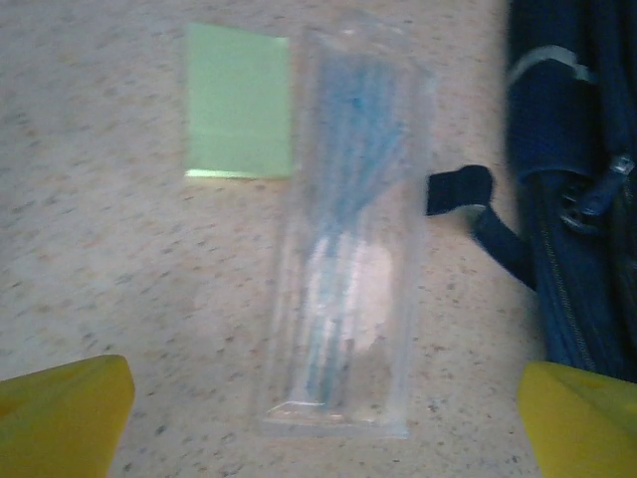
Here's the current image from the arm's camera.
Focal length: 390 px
sideways and up-down fingertip shift to the pale-green block: left 0.044 m / up 0.046 m
sideways move to the dark backpack strap: right 0.080 m
the pale-green block depth along approach from the fingertips: 0.139 m
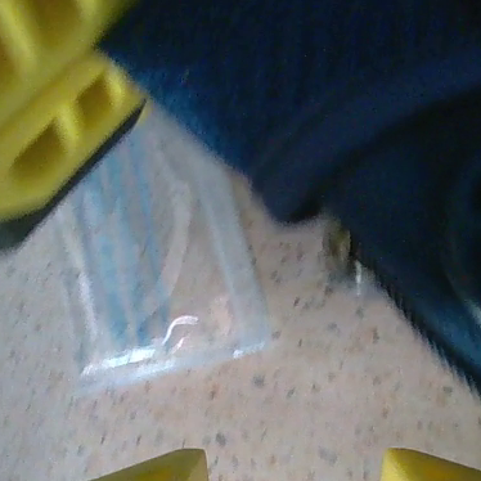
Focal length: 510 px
sideways move to the packaged face mask at 151,283: left 0.054 m
the packaged face mask at 151,283 depth along approach from the fingertips: 0.107 m
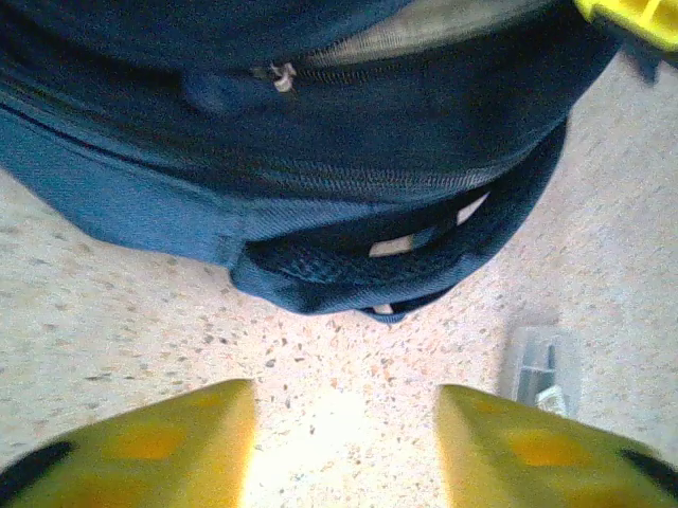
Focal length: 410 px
sideways move to the tube at 541,366: right 0.106 m
the tube at 541,366 depth along approach from the fingertips: 0.104 m
